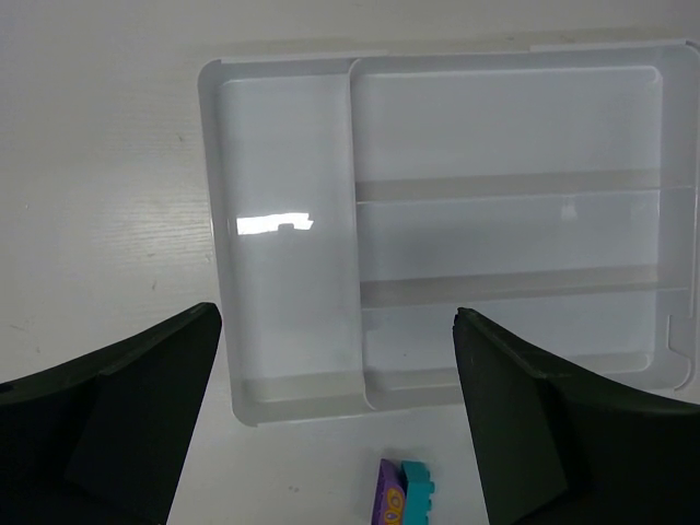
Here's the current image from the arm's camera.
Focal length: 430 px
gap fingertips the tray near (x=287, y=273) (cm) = 21
